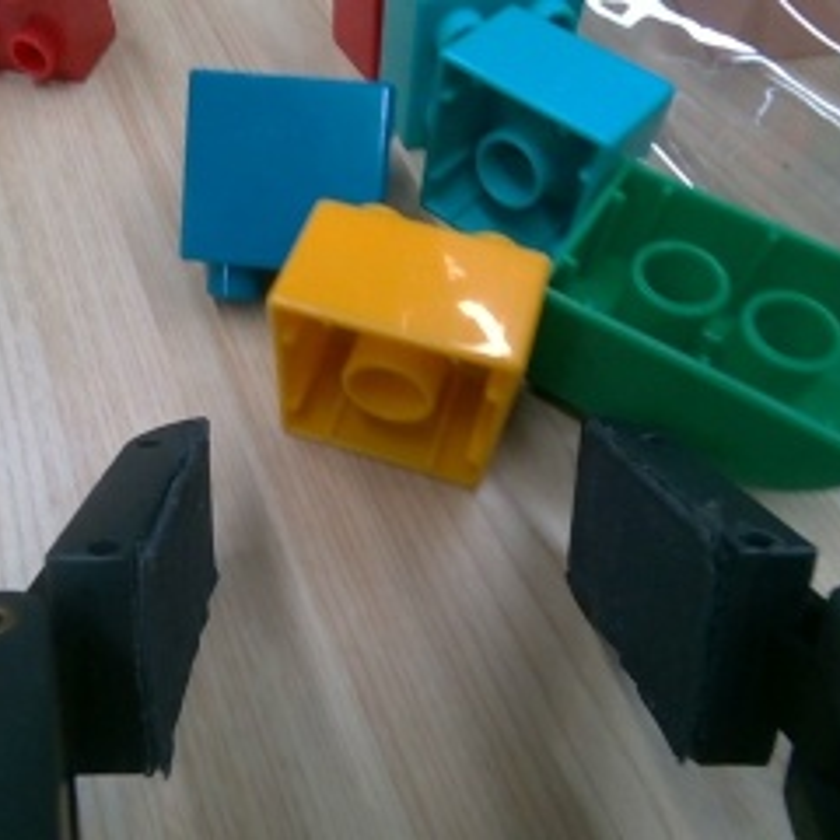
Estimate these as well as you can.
**Question:** Could you work out how the orange brick @ (x=407, y=337) must move to reach the green brick @ (x=747, y=330), in terms of the camera's left/right, up/down and forward/back? (Unit: mm)
**Answer:** right 45; up 2; forward 9

**Question:** Is the orange brick @ (x=407, y=337) narrow enough to fit in a gripper that opens to 20 millimetres? Reply YES or NO.
**Answer:** NO

